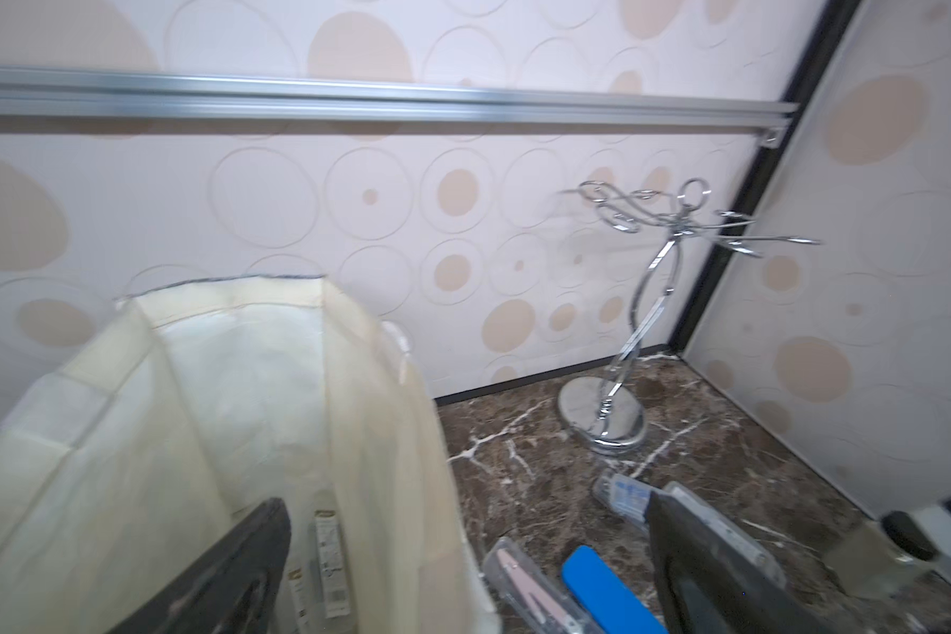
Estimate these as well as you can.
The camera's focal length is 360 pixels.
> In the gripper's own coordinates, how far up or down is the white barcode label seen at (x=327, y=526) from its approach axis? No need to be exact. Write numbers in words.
Down thirty centimetres
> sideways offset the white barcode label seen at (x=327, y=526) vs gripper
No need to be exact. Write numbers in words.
Left sixteen centimetres
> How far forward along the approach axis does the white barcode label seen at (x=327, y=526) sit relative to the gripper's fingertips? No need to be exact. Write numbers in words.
Twenty centimetres
